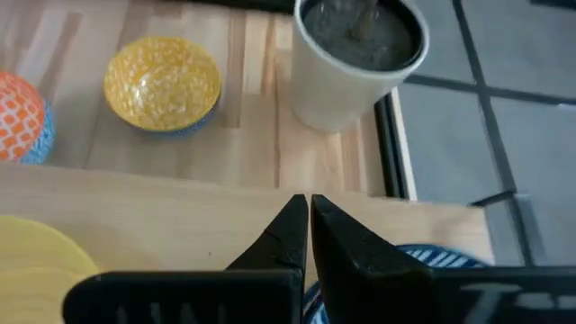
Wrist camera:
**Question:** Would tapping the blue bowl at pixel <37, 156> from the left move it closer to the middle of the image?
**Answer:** Yes

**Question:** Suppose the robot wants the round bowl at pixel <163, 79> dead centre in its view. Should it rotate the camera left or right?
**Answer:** Left

